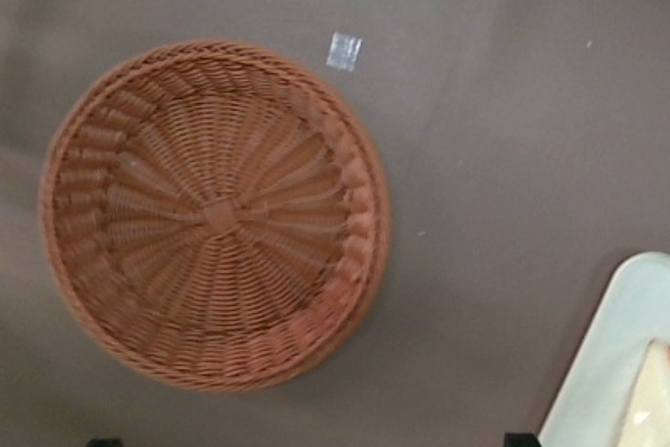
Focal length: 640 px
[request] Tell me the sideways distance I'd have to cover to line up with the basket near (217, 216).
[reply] 11.1 cm left, more or less.
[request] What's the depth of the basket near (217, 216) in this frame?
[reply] The basket near (217, 216) sits about 57.4 cm away.
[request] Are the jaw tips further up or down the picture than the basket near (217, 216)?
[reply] In the picture, the jaw tips appear further down.
